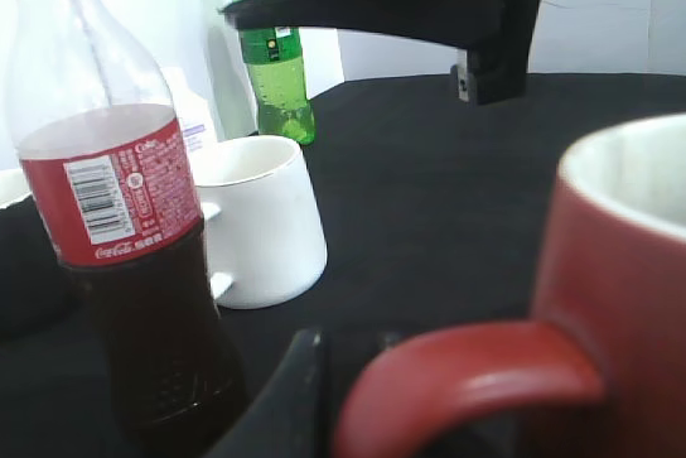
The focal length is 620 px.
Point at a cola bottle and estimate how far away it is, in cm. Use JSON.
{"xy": [95, 129], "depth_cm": 21.1}
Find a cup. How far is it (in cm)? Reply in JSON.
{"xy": [265, 242], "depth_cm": 35.5}
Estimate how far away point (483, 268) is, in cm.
37.6
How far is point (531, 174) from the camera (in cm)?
48.3
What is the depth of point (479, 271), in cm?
37.3
